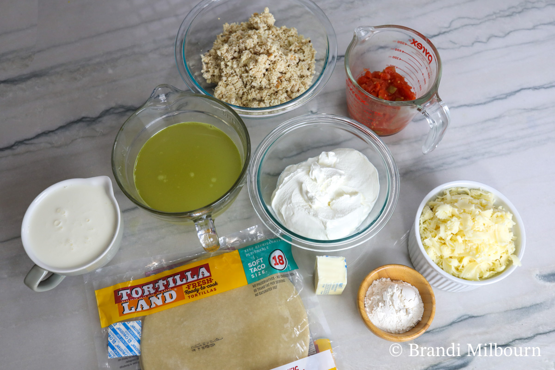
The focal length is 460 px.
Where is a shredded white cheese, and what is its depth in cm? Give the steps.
Position in the image: (468, 234)
Edge pixels: (426, 205), (519, 265)
Apparent span = sqrt((519 - 426)**2 + (265 - 205)**2) = 111 px
True span ~ 11.8 cm
Distance = focal length * true span / apparent span = 460 * 11.8 / 111 = 48.9 cm
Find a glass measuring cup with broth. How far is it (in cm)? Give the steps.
Position in the image: (182, 158)
Edge pixels: (153, 91), (218, 246)
Apparent span = sqrt((218 - 153)**2 + (246 - 91)**2) = 168 px
True span ~ 19.3 cm
Distance = focal length * true span / apparent span = 460 * 19.3 / 168 = 52.8 cm
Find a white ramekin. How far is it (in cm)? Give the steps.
Position in the image: (436, 270)
Edge pixels: (418, 271), (514, 206)
Apparent span = sqrt((514 - 418)**2 + (271 - 206)**2) = 116 px
True span ~ 12.6 cm
Distance = focal length * true span / apparent span = 460 * 12.6 / 116 = 50.0 cm
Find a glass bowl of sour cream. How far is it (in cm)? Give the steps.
Position in the image: (323, 183)
Edge pixels: (249, 169), (397, 196)
Apparent span = sqrt((397 - 249)**2 + (196 - 169)**2) = 150 px
True span ~ 17.0 cm
Distance = focal length * true span / apparent span = 460 * 17.0 / 150 = 52.1 cm
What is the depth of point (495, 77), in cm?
62.6
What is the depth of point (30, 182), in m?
0.579
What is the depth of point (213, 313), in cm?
51.2
